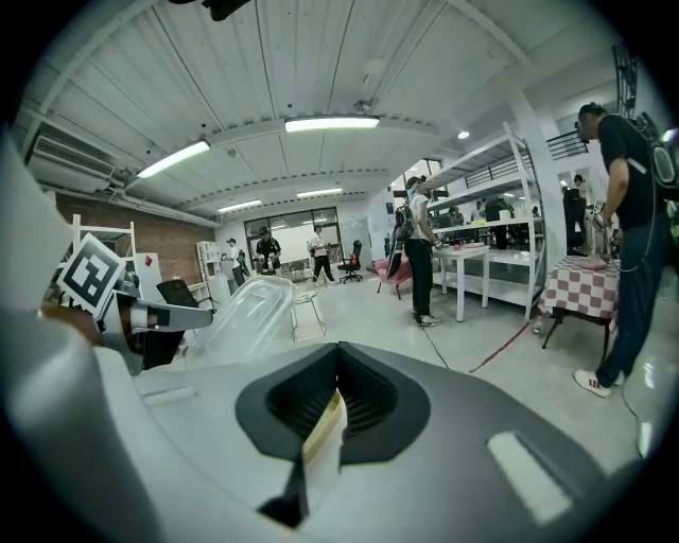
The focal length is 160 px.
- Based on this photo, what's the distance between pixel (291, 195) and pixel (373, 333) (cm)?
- ~436.2 centimetres
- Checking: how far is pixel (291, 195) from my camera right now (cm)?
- ~447.4 centimetres
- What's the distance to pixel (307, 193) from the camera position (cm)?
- ~389.3 centimetres
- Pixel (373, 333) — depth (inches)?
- ~66.6 inches
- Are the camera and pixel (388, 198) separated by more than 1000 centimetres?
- no
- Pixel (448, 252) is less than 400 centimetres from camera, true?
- yes
